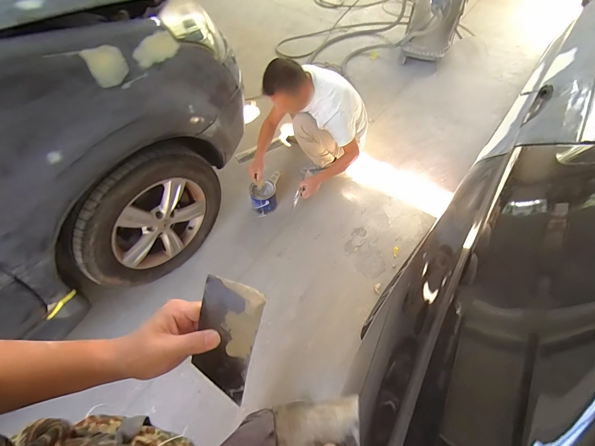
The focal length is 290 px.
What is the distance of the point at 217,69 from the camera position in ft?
3.620

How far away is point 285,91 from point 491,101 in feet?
4.846

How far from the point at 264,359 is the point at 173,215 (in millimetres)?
734

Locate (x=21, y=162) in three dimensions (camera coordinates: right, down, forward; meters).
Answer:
(-0.699, -0.154, 0.744)

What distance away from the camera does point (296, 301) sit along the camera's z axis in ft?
4.561

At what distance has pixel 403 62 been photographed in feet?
8.008

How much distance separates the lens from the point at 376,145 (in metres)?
1.875

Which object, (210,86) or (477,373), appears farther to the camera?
(210,86)

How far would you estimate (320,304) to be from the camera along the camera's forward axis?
4.546 ft

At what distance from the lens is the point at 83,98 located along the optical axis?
0.793 meters

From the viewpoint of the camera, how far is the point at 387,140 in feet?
6.237

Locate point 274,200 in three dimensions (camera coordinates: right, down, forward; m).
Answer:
(-0.122, -0.119, 1.559)

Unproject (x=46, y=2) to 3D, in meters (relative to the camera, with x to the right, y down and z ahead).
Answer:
(-0.678, -0.598, 0.793)

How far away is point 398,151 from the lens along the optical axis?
186.3 cm

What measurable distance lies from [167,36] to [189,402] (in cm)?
132.9

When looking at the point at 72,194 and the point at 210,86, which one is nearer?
the point at 72,194

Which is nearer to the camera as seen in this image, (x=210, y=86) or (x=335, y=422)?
(x=335, y=422)

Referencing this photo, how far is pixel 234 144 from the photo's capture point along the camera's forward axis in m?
1.384

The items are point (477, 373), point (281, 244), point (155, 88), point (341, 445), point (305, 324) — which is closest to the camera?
point (341, 445)

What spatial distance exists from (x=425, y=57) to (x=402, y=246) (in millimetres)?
1658

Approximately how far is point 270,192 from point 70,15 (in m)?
0.985

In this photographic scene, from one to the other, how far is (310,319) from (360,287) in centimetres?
28.2

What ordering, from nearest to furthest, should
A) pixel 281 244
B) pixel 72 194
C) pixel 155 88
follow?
1. pixel 72 194
2. pixel 155 88
3. pixel 281 244
